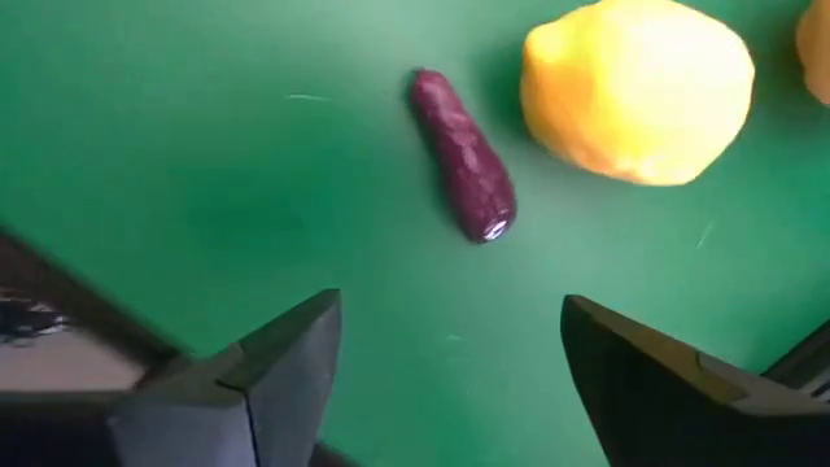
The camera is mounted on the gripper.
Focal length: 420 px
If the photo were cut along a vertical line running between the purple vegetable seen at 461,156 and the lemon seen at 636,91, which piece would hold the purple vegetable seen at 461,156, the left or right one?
Left.
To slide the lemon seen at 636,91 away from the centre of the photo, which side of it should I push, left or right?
Left.
